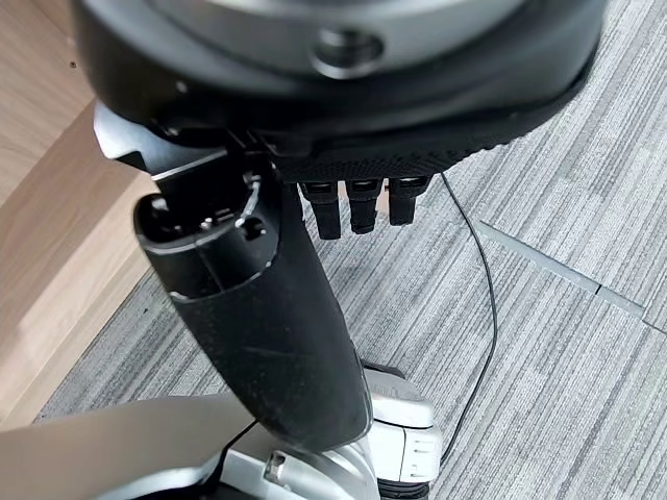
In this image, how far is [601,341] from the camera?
0.505m

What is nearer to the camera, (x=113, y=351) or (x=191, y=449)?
(x=191, y=449)

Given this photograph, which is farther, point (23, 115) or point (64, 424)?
point (23, 115)

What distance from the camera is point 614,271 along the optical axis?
52.4 cm

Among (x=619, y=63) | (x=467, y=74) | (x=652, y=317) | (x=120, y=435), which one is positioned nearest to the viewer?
(x=467, y=74)

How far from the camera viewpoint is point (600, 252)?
0.533 m

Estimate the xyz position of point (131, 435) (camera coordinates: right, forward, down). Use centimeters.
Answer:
(-6.0, 9.5, 5.3)

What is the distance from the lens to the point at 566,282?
20.90 inches

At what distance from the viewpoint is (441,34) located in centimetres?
3.8

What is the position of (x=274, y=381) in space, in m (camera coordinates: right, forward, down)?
(-0.012, 0.066, 0.025)

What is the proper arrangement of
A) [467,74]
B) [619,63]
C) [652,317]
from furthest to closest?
[619,63] → [652,317] → [467,74]

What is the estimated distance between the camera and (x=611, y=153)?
0.567m

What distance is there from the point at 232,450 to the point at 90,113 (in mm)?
812

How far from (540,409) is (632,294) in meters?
0.242

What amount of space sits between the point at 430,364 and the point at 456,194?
0.310 metres

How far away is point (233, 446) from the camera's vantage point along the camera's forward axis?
9.8 cm

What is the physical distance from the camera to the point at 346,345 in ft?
0.265

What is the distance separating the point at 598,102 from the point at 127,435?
0.827 metres

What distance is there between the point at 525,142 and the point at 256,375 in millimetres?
694

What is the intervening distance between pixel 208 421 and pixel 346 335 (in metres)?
0.068

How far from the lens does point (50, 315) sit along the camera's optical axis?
574mm

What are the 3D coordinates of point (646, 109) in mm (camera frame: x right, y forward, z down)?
(580, 576, -278)

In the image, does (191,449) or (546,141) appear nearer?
(191,449)
